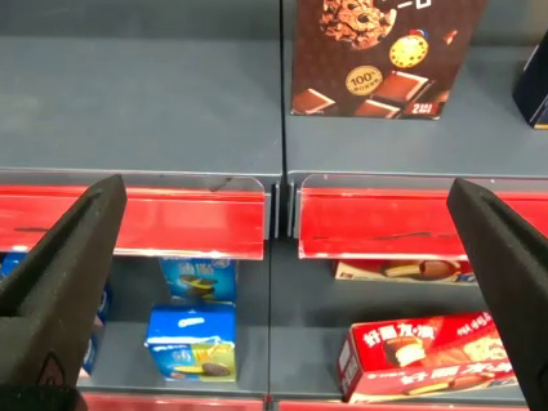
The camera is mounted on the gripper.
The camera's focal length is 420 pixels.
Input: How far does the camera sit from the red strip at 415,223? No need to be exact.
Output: About 0.21 meters from the camera.
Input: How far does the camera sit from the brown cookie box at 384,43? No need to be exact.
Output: About 0.20 meters from the camera.
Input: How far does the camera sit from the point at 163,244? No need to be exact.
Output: About 0.22 meters from the camera.
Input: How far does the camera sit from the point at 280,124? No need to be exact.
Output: About 0.23 meters from the camera.
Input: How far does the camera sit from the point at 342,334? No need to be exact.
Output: About 0.56 meters from the camera.
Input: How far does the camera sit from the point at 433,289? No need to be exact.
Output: About 0.60 meters from the camera.
